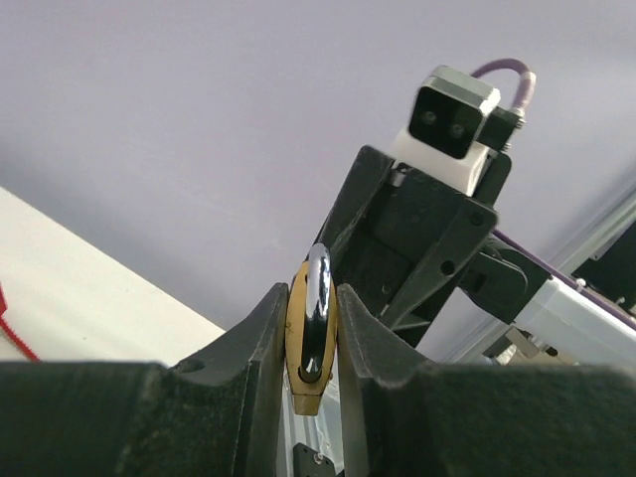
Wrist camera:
In camera coordinates, point (455, 44) has a depth of 571 millimetres.
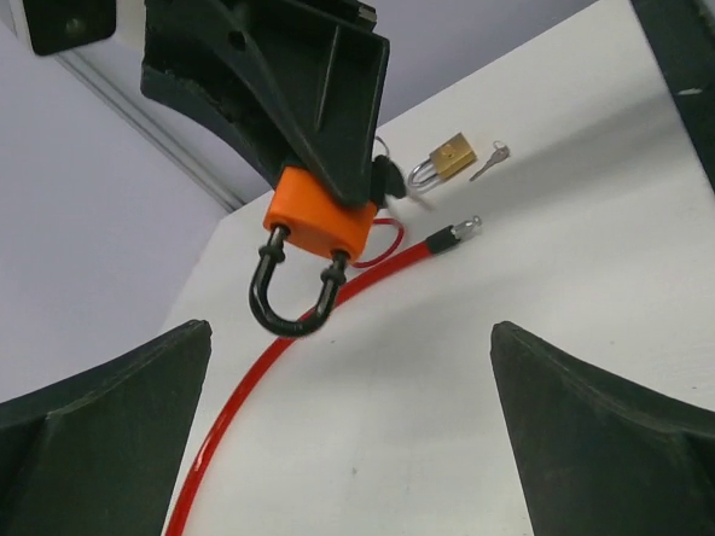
In camera coordinates, point (615, 225) has a depth of 301 millimetres.
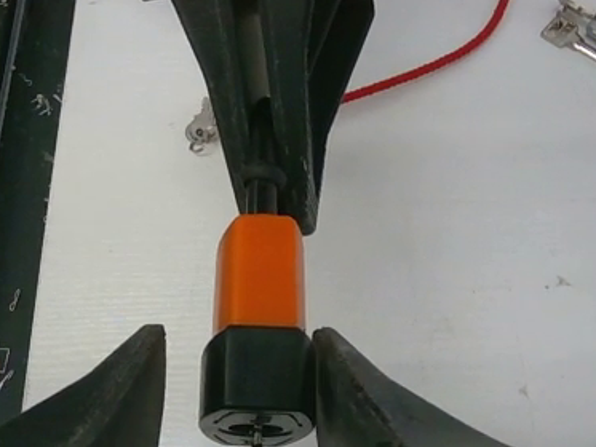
In camera coordinates, point (411, 404) has a depth of 97 millimetres.
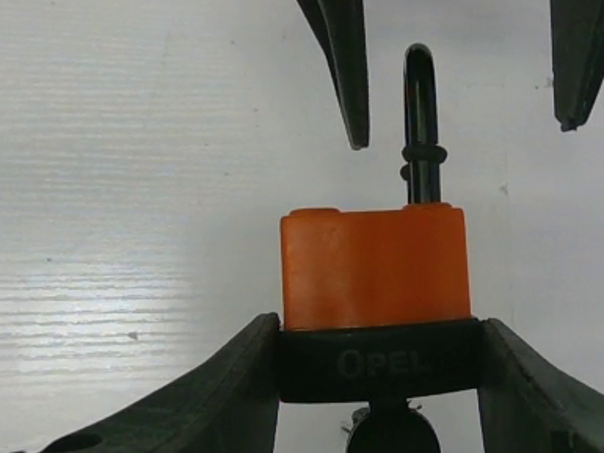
In camera coordinates, point (251, 112) has a depth of 278 millimetres.
